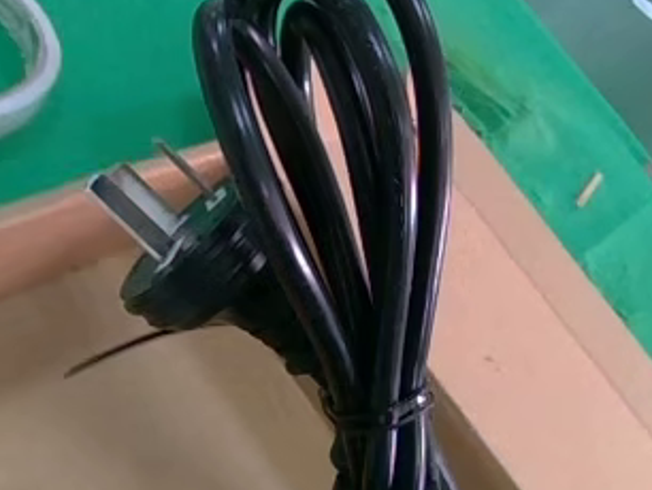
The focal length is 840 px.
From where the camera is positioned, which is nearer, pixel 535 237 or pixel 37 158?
pixel 37 158

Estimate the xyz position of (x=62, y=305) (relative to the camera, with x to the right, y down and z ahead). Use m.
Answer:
(-0.091, 0.021, 0.293)

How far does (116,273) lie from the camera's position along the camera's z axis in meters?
0.312

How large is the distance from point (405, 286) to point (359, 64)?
36 millimetres

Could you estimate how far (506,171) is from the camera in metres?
0.502

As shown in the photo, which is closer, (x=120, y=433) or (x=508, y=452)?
(x=120, y=433)

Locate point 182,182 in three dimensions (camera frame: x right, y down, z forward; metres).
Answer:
(-0.049, -0.022, 0.287)

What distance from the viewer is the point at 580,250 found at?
0.500m

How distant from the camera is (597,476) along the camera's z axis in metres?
0.352

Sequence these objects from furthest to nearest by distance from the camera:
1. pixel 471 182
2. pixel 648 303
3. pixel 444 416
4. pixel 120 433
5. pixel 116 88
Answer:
pixel 648 303 > pixel 471 182 > pixel 116 88 > pixel 444 416 > pixel 120 433

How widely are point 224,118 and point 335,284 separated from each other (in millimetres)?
32

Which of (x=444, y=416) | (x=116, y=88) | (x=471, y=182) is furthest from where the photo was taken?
(x=471, y=182)

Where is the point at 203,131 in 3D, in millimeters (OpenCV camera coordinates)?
(-56, -52, 380)

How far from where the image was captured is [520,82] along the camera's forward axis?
1.889 ft

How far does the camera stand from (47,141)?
0.328 metres

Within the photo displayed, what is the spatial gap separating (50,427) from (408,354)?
0.564ft

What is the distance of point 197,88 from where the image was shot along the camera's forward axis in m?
0.391

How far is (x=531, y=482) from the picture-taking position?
30.3 centimetres

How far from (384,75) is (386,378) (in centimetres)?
4.8

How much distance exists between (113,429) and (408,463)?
0.556ft

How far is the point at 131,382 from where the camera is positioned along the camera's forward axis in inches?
11.50

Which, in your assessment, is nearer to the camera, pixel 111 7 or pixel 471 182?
pixel 111 7

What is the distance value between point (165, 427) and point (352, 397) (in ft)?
0.561
